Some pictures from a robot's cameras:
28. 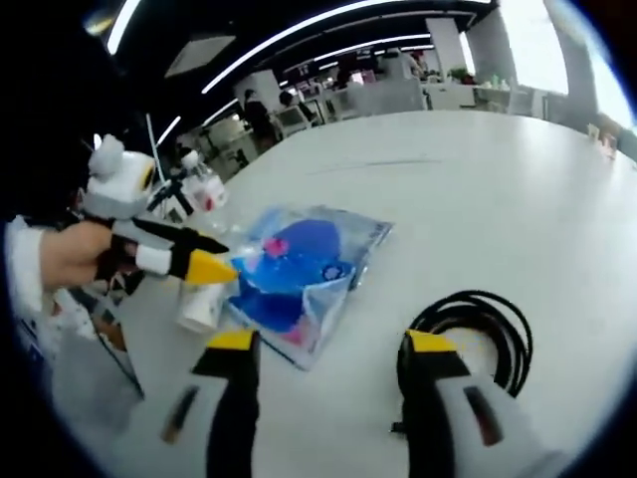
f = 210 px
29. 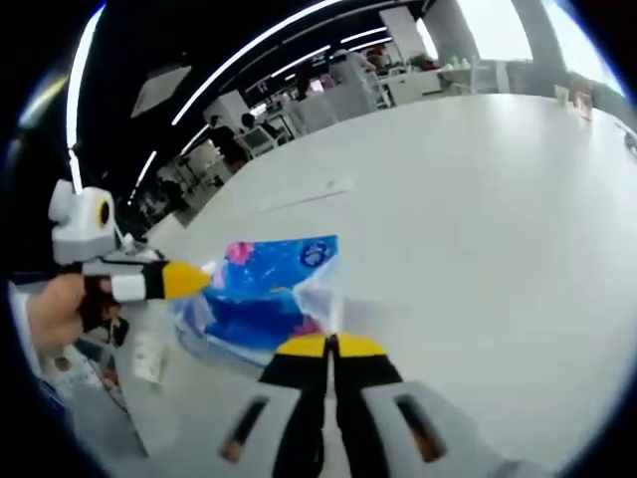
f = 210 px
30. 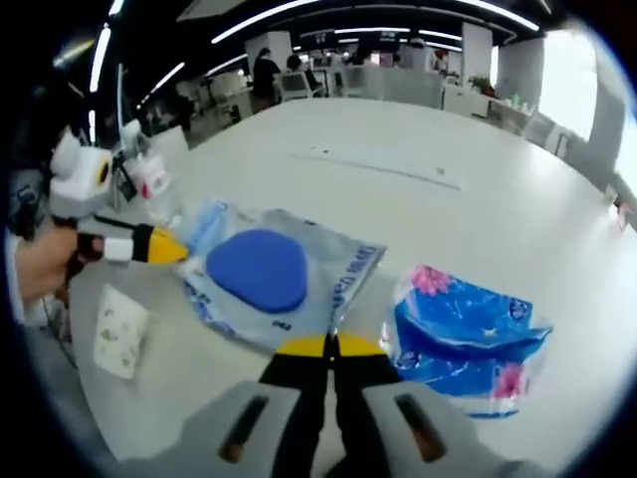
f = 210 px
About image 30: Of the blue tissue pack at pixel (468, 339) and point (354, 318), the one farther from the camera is point (354, 318).
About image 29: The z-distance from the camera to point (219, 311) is 14.8 centimetres.
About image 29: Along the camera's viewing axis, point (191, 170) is 454.9 centimetres out.
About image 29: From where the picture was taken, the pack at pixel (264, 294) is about 14.3 centimetres away.
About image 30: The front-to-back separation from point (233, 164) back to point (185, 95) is 299.3 centimetres.
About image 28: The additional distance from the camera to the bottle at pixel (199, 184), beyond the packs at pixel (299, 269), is 9.8 centimetres.
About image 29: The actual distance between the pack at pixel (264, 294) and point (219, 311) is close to 4.7 centimetres.
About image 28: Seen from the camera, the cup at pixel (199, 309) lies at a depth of 18.8 centimetres.
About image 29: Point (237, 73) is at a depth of 352.7 centimetres.
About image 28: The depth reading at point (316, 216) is 29.8 centimetres.
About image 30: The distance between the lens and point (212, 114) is 392.6 centimetres.
